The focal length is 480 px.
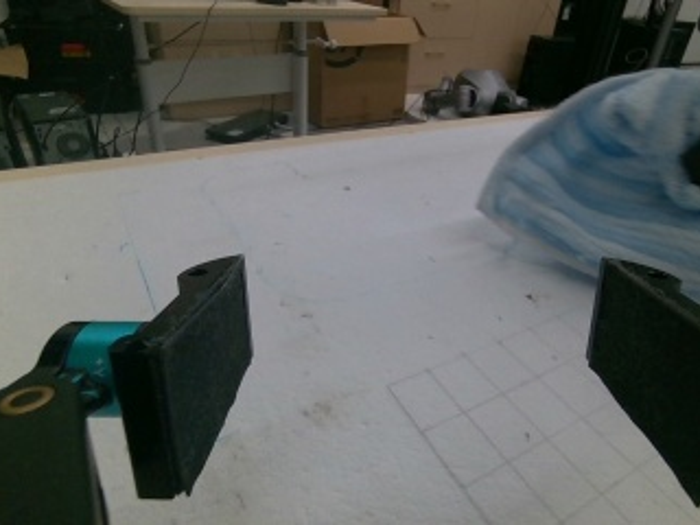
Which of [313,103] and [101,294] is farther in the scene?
[313,103]

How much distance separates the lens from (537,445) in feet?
0.545

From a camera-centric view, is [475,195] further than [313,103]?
No

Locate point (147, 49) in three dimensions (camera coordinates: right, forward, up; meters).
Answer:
(-0.643, 1.542, 0.681)

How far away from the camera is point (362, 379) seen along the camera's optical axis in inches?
7.47

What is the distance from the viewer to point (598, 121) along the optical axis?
0.230 metres

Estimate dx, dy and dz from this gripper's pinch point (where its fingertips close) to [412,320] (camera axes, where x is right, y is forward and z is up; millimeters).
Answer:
(14, 109, -20)

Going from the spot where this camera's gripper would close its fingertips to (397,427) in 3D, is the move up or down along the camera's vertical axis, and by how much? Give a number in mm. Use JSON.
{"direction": "down", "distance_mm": 52}

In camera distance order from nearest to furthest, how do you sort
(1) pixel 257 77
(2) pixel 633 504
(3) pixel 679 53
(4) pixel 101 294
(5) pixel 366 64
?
(2) pixel 633 504 < (4) pixel 101 294 < (1) pixel 257 77 < (5) pixel 366 64 < (3) pixel 679 53

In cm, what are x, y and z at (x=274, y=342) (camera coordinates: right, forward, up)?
(-3.2, 20.7, -3.4)

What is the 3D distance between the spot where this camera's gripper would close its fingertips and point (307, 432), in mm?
83

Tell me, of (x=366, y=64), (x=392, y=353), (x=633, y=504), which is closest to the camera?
(x=633, y=504)

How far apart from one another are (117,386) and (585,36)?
3132mm

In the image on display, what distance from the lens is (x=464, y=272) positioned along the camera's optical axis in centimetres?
25.9

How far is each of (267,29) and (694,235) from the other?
2.011 m

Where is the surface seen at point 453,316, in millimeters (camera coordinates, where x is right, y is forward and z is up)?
(50, 225, -26)

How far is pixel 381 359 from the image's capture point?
20.0 cm

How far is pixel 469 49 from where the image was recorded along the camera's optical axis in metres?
2.715

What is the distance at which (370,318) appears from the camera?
22.2 cm

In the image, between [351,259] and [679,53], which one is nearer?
[351,259]

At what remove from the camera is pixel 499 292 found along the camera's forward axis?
24.4cm

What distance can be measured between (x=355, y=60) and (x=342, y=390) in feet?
7.633

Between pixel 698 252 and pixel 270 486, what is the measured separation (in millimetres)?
222

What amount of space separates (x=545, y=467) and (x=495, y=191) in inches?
6.24

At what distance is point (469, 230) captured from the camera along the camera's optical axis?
0.980ft

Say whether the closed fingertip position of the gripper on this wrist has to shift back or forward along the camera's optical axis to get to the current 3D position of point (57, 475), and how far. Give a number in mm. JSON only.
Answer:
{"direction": "back", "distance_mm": 64}

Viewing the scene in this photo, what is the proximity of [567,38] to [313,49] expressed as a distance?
1.450 metres
